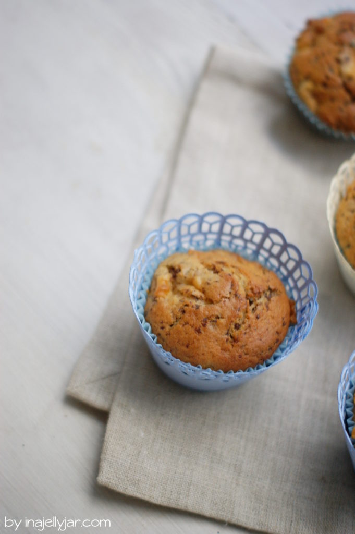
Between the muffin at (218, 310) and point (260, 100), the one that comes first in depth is the muffin at (218, 310).
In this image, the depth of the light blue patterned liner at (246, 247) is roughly 36.6 centimetres.
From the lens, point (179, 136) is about 43.6 centimetres away.
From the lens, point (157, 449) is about 33.1 centimetres away.
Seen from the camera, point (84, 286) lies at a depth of 37.8 centimetres.
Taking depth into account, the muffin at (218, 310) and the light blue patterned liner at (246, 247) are 5.0 centimetres apart.
